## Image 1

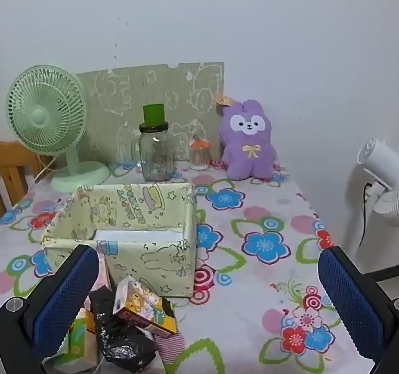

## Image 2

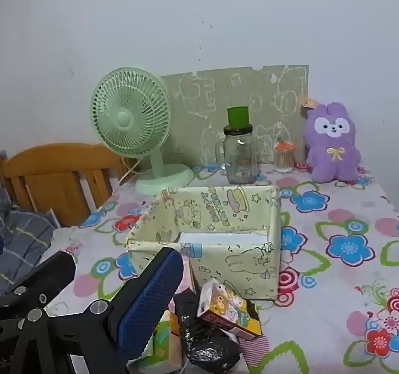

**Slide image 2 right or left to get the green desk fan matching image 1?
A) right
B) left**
B

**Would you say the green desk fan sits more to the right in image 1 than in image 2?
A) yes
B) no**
B

